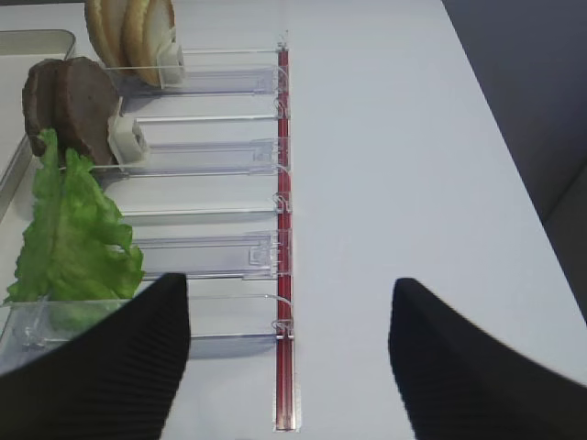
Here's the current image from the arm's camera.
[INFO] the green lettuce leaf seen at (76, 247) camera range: 0.276 m
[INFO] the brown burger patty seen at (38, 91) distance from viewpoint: 0.316 m
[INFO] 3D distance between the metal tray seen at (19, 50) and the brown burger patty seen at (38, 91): 0.242 m
